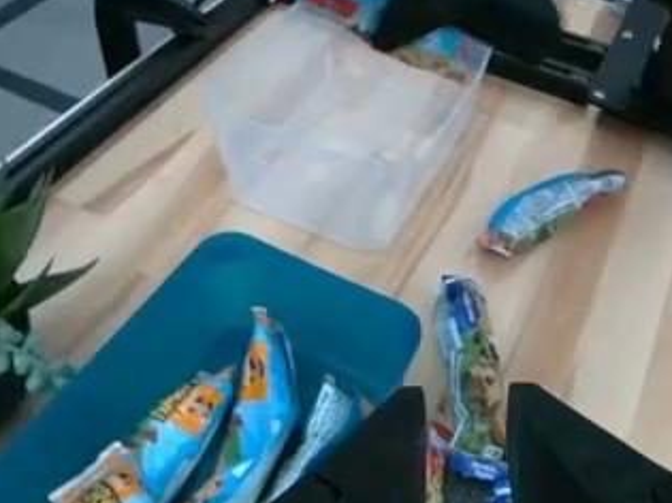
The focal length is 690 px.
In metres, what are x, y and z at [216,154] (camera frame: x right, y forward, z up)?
(-0.085, 0.522, 0.070)

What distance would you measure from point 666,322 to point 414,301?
0.165m

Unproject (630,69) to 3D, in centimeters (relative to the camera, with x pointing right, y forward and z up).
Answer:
(25.2, 57.6, 15.6)

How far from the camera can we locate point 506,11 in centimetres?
30.2

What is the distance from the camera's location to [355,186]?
0.456m

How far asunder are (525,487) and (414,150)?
45.7cm

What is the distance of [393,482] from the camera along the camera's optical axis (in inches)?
2.76

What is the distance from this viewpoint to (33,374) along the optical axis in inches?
13.02

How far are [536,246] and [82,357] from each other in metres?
0.296

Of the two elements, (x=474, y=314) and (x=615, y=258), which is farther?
(x=615, y=258)

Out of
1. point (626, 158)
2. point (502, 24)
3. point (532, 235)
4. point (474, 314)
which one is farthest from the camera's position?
point (626, 158)

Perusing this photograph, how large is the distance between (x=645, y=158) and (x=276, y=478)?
1.281 feet

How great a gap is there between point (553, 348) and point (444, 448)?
0.108 m

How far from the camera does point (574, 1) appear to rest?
2.286 ft

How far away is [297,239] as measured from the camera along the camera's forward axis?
467 mm

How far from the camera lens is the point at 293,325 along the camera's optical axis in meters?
0.390

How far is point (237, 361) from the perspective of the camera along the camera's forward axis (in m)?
0.391

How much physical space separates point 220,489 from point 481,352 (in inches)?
6.18

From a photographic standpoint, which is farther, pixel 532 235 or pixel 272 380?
pixel 532 235

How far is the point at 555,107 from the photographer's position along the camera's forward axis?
0.578m

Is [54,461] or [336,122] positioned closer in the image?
[54,461]

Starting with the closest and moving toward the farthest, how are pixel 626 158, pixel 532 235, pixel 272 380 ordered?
pixel 272 380 → pixel 532 235 → pixel 626 158

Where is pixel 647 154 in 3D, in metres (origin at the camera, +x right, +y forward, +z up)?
(0.252, 0.541, 0.079)
